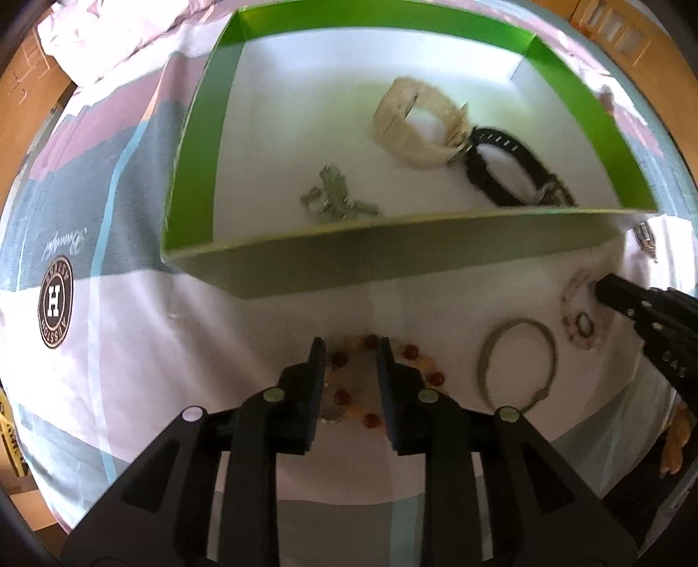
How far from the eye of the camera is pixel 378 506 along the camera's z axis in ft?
0.350

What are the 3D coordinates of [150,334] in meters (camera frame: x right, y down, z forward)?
(-0.117, 0.034, 0.125)

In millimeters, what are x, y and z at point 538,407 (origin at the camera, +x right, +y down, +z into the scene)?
(118, 81, 121)

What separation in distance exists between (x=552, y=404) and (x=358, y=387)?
0.428 feet

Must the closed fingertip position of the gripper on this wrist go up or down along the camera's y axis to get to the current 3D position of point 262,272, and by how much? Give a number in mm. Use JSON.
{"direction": "up", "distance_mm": 36}

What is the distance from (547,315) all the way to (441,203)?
10.0 cm

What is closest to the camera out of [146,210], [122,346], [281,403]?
[281,403]

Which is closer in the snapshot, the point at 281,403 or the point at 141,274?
the point at 281,403

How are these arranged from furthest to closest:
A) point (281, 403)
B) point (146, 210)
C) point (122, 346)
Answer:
point (146, 210)
point (122, 346)
point (281, 403)

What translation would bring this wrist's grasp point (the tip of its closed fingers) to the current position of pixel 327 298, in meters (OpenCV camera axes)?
(-0.010, -0.024, 0.004)

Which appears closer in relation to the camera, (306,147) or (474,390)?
(474,390)

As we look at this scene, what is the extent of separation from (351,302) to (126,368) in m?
0.150

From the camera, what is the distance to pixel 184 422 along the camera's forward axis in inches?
2.37

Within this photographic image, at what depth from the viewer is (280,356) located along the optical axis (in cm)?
12.7

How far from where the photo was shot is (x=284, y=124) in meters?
0.162

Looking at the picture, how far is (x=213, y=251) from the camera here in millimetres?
66

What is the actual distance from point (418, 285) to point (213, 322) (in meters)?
0.110

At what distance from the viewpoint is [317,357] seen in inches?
3.99

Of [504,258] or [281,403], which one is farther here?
[504,258]

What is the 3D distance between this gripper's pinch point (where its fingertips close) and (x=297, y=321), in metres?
0.028

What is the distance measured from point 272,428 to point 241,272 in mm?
52

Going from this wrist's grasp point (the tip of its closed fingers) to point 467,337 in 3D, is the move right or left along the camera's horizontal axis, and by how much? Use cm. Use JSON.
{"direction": "right", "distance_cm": 6.4}

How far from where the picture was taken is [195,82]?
0.181m

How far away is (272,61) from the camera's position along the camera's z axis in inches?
6.60

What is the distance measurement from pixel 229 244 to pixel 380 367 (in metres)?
0.074

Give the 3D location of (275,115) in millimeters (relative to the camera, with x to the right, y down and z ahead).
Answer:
(-54, -118, 165)

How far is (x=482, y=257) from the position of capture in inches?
4.87
